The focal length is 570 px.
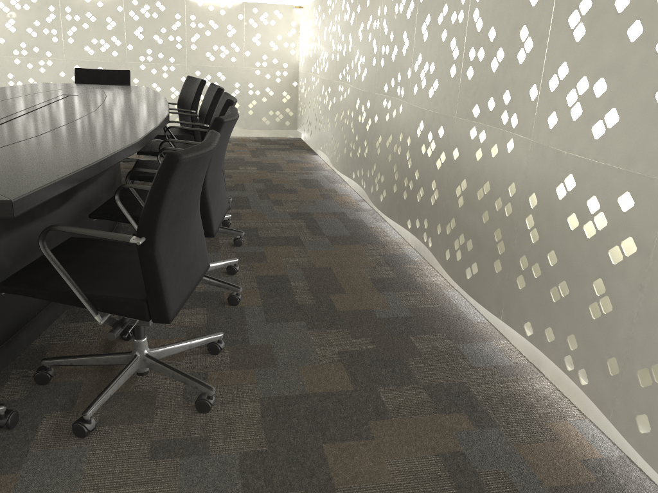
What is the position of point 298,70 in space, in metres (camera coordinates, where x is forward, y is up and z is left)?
(6.23, 1.93, 0.33)

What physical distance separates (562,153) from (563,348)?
1.93 feet

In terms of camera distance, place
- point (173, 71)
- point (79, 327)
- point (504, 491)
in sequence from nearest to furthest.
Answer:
1. point (504, 491)
2. point (79, 327)
3. point (173, 71)

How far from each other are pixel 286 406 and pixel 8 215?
0.90 meters

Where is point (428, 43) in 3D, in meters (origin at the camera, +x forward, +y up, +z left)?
(2.67, 0.95, -0.46)

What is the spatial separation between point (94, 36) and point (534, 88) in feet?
16.7

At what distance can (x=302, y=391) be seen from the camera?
175 centimetres

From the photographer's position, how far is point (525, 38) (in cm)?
200

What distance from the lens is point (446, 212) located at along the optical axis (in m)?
2.50

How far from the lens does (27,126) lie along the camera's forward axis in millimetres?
2201

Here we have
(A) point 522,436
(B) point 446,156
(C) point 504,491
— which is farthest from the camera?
(B) point 446,156

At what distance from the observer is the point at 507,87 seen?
6.60 ft

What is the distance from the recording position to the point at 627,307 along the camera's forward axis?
144 centimetres

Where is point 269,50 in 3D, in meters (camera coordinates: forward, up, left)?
(6.11, 2.10, 0.64)

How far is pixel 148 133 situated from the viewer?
7.29 ft

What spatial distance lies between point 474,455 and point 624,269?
24.4 inches

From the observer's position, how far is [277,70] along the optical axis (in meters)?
6.21

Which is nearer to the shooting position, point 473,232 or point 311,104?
point 473,232

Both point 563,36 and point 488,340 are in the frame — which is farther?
point 488,340

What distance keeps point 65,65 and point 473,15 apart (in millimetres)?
4863

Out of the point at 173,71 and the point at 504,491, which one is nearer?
the point at 504,491

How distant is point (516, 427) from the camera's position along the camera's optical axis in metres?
1.65

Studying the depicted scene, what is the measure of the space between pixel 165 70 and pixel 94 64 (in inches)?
27.1
